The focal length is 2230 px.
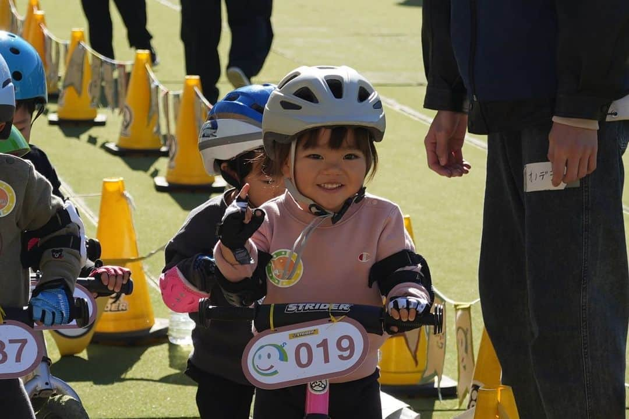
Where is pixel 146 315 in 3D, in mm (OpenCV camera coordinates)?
(-859, 542, 11428)

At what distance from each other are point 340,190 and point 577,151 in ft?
2.37

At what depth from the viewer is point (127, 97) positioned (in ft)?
61.0

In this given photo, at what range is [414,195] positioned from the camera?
17.0 metres

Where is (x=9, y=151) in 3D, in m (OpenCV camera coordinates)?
(-1.07, -0.20, 7.81)

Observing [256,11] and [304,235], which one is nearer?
[304,235]

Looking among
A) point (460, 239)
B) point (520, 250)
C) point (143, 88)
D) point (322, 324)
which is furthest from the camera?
point (143, 88)

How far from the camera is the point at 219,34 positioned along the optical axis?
19.1 meters

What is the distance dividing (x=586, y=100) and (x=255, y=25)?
12.8 metres

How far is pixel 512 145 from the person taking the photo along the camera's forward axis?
284 inches

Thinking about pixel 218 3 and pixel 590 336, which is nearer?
pixel 590 336

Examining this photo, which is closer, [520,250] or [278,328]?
[278,328]

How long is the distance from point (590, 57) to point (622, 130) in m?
0.47

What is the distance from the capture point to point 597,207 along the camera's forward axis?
677 cm

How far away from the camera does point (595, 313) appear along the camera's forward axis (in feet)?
22.4

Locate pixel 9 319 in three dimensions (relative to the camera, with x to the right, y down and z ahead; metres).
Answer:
(-0.87, 0.31, 6.36)

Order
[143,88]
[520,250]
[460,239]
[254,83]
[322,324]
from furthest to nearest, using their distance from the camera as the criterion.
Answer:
[254,83] → [143,88] → [460,239] → [520,250] → [322,324]

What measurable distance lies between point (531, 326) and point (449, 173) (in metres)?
0.82

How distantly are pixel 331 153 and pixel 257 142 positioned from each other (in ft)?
5.00

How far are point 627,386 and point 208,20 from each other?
943 centimetres

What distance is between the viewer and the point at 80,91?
20408mm

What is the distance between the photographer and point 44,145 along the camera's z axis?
62.1 ft

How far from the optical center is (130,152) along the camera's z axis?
1856 centimetres
